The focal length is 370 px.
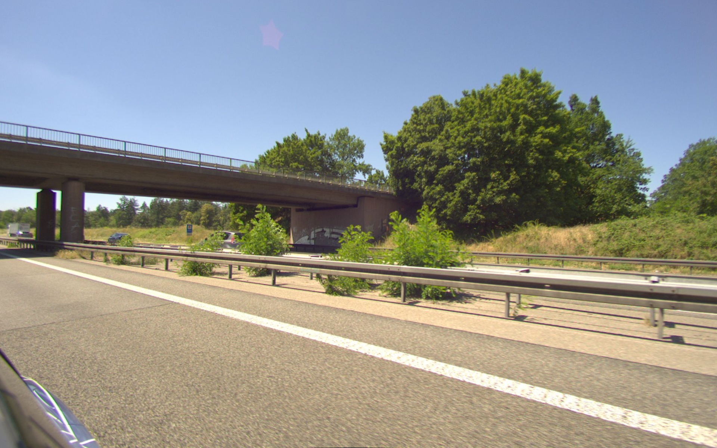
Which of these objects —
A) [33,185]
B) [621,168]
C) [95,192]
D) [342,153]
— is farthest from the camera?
[342,153]

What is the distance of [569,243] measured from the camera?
84.8ft

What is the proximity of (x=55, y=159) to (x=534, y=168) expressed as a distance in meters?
35.1

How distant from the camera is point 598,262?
77.4ft

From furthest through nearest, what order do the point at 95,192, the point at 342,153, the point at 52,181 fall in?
the point at 342,153 → the point at 95,192 → the point at 52,181

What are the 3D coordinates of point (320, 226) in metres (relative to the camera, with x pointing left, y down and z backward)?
(3.97, 0.50, -45.06)

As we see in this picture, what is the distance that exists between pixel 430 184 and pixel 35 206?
3346 centimetres

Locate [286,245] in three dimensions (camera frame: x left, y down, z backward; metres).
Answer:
(2.26, 0.75, -12.75)

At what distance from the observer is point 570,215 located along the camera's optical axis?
3426 cm

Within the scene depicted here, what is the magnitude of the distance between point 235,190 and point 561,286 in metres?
29.5

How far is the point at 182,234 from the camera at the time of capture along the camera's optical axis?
64.5 m

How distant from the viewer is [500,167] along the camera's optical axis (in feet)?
103

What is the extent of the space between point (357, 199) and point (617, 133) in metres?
30.6

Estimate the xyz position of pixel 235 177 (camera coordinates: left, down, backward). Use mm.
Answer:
(9260, -3519, -29491)

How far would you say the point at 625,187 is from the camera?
39483 mm

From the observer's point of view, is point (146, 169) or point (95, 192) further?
point (95, 192)

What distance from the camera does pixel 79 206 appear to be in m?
24.2

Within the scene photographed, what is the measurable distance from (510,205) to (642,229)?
11.4 metres

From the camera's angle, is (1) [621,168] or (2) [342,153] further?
(2) [342,153]

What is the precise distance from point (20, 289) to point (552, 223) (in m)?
34.5

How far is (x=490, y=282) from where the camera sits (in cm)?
604

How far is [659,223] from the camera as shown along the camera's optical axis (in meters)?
24.1

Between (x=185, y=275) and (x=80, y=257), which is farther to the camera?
(x=80, y=257)
